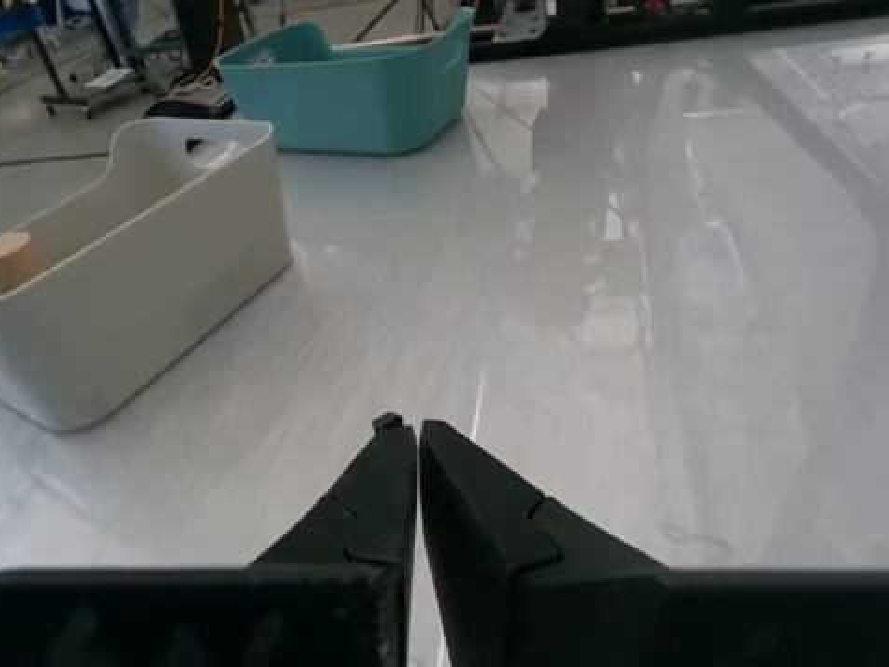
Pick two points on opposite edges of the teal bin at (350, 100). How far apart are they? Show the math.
Real size ≈ 20.1 cm
Edges: (235, 100), (466, 77)
Size in the image = sqrt((466 - 235)^2 + (100 - 77)^2) = 232 px
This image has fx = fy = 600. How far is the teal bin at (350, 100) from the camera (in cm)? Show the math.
Distance = focal length * real size / size in the image = 600 * 20.1 / 232 = 52.0 cm
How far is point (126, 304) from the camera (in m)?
0.296
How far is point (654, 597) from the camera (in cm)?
3.7
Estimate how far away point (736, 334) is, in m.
0.271
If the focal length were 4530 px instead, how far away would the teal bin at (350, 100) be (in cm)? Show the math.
Distance = focal length * real size / size in the image = 4530 * 20.1 / 232 = 392.5 cm
